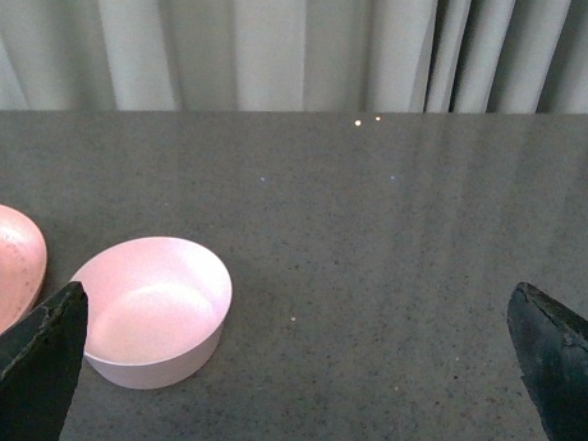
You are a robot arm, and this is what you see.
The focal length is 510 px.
The TCP must translate sideways to align with the bowl at (x=160, y=290), by 90 mm to the left.
